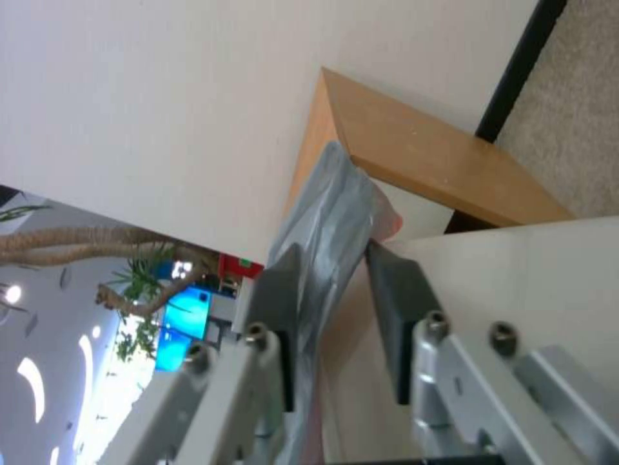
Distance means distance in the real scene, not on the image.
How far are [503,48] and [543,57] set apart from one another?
0.083 metres

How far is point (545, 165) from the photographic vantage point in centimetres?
60.9

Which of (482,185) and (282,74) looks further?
(282,74)

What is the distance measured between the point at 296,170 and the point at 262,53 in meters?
0.193

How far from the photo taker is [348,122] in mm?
436

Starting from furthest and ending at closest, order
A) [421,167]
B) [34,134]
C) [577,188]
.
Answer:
1. [34,134]
2. [577,188]
3. [421,167]

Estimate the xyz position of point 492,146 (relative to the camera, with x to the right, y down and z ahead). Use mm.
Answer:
(407, -149, 703)

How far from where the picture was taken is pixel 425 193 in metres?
0.387

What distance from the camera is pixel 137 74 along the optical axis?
2.097 ft

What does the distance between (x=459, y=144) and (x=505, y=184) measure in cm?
11.2

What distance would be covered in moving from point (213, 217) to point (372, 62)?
45.9cm

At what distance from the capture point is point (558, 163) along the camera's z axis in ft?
1.924

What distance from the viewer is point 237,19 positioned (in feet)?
1.993

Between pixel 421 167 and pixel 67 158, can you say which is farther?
pixel 67 158

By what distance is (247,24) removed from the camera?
0.613 metres

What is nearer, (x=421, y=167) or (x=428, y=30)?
(x=421, y=167)

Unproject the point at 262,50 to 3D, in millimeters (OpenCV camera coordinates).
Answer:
(-96, -278, 634)

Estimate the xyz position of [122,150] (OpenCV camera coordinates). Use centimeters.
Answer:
(-42.2, -14.2, 70.4)

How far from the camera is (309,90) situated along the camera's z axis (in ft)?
2.201

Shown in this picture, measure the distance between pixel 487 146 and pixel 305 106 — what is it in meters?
0.391

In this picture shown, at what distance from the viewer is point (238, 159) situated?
729mm

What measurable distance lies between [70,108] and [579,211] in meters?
0.984

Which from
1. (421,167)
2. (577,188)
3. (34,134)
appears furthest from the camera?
(34,134)
